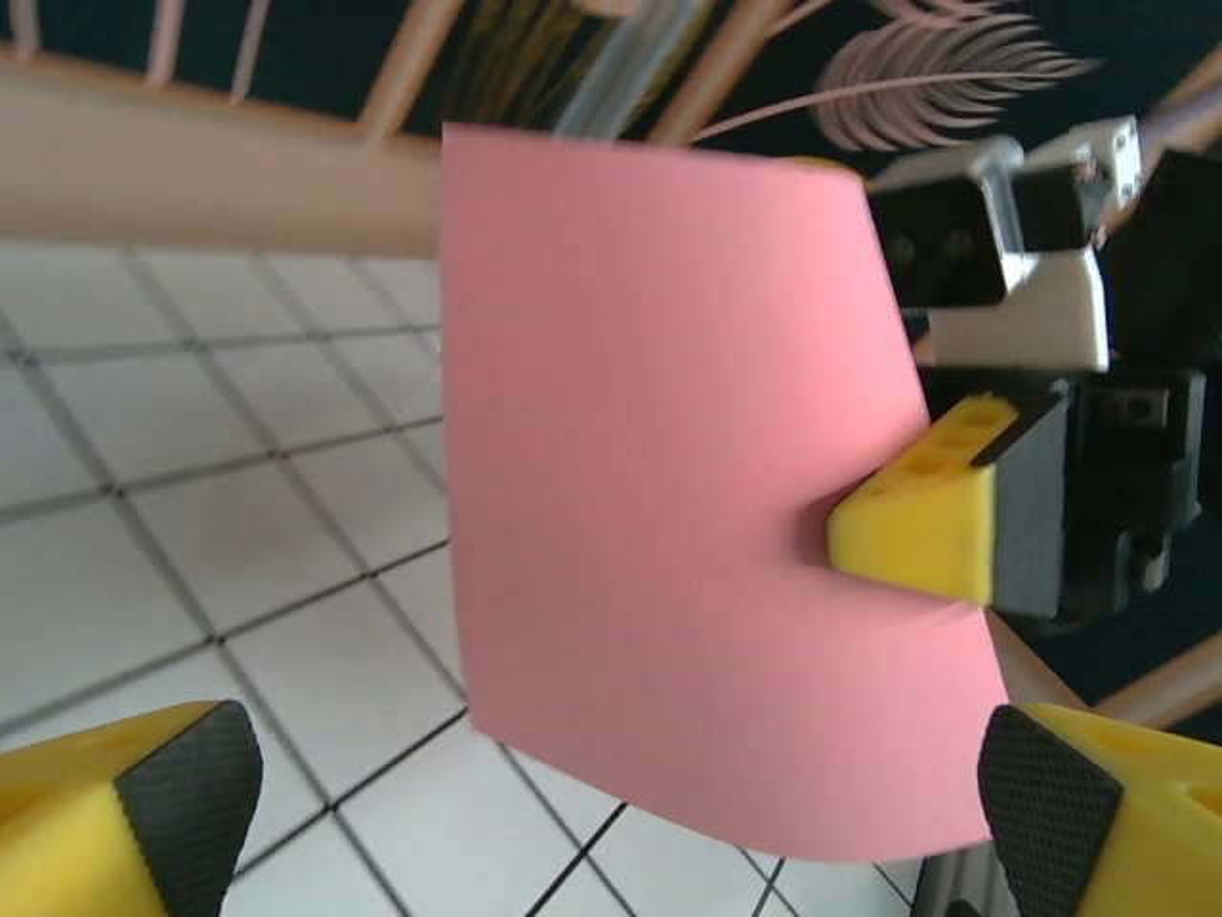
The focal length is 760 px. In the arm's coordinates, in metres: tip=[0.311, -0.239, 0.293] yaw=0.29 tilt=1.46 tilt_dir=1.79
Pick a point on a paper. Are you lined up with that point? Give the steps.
Paper: pixel (676, 371)
Spot straight below the gripper: below the image
Error right in the image: about 0.013 m
Error up in the image: about 0.103 m
Image right, in the arm's axes = (cos(yaw), sin(yaw)) = (cos(0.29), sin(0.29)) = (0.958, 0.286)
Image up, in the arm's axes = (-sin(yaw), cos(yaw)) = (-0.286, 0.958)
Move = error right * image right + error up * image up = 0.013 * (0.958, 0.286) + 0.103 * (-0.286, 0.958) = (-0.017, 0.102) m
Target = tip + move = (0.311, -0.239) + (-0.017, 0.102) = (0.294, -0.137) m
Distance to move = sqrt((-0.017)^2 + 0.102^2) = 0.103 m
Lined up (within 0.02 m)? 0.103 >= 0.02, so no
